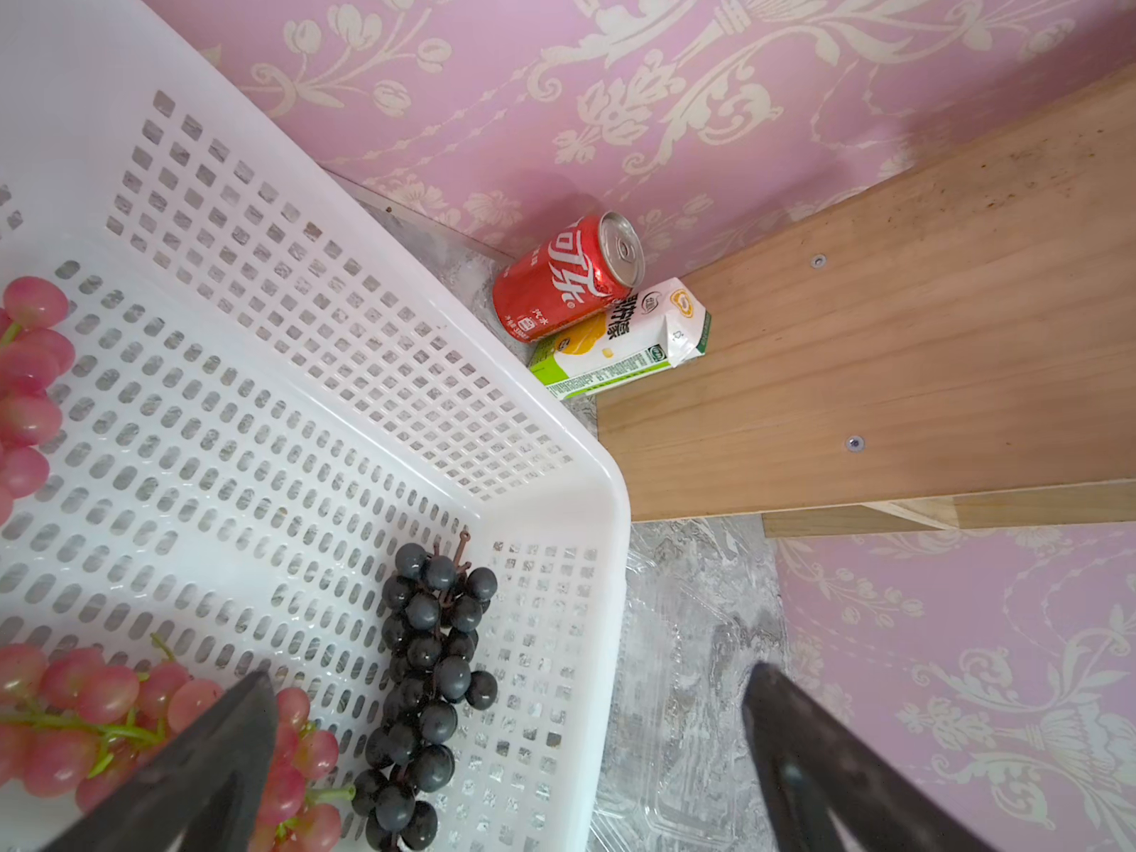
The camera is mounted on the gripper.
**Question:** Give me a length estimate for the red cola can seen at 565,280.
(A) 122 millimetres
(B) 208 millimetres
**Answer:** A

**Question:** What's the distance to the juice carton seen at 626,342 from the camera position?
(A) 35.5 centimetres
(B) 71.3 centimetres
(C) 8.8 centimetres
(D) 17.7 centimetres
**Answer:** A

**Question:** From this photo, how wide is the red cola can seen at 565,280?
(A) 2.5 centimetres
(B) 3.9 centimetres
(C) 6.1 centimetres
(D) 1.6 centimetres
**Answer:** C

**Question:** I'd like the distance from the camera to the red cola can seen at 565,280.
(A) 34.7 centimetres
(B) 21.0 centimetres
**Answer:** A

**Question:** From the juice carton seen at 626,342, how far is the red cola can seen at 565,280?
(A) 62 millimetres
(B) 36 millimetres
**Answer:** A

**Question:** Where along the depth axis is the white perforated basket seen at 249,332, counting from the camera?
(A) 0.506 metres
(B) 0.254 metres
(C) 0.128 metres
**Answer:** B

